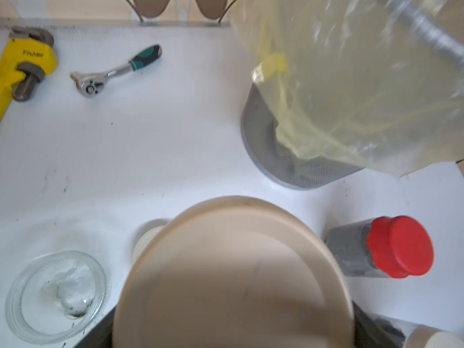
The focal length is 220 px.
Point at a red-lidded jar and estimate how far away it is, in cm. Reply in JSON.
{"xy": [379, 247], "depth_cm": 26.4}
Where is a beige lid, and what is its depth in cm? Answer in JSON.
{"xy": [235, 304], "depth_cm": 8.3}
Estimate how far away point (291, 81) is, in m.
0.19
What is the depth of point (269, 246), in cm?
8.2
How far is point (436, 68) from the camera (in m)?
0.13
